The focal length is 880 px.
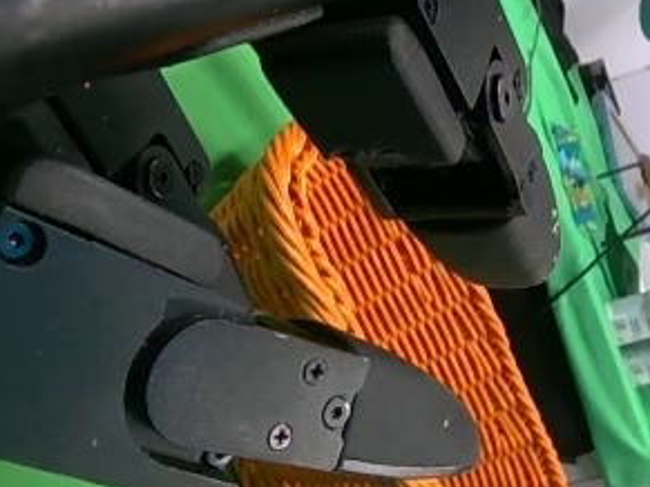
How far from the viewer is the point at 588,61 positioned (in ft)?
5.736

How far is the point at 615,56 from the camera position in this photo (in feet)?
5.688

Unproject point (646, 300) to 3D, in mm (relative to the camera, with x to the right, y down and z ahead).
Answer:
(349, 62, 931)

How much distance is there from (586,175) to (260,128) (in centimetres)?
64.6

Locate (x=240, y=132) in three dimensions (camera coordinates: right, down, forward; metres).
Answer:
(-0.042, -0.056, 0.451)

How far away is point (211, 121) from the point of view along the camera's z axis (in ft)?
1.402

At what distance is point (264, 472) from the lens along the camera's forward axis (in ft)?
1.141

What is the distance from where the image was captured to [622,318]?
943 mm

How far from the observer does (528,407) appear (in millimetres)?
489

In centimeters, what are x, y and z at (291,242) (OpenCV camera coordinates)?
(-1.1, -0.1, 30.4)

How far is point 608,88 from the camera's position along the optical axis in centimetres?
159.3

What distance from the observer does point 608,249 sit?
1016 mm

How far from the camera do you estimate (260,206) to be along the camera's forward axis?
310 mm
